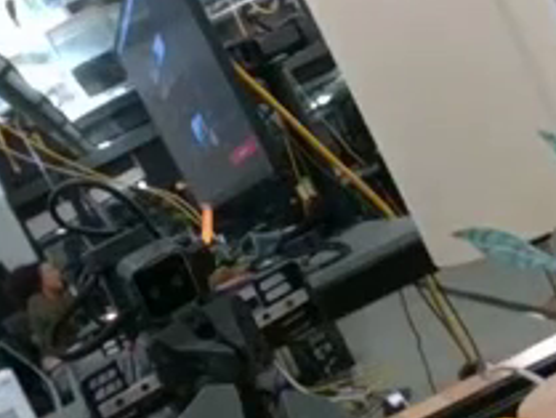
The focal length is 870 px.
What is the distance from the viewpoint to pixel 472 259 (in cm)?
65.1

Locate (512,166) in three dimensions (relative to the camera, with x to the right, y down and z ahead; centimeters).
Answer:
(15.7, -2.8, 61.5)

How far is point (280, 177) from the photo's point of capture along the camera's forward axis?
116.2cm

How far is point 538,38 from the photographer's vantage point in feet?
2.02

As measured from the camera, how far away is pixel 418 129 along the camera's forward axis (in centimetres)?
63.9

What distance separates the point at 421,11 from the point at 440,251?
17.7 cm

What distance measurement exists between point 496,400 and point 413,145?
0.998 feet

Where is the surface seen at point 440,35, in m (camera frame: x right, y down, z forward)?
(0.108, -0.116, 0.614)

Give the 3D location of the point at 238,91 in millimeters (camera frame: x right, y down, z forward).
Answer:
(-53, -145, 1103)

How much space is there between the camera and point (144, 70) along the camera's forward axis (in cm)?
154.3

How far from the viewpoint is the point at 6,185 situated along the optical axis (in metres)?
4.89

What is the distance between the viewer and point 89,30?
449.0 centimetres

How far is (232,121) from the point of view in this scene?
3.935ft

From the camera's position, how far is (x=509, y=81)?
611 mm
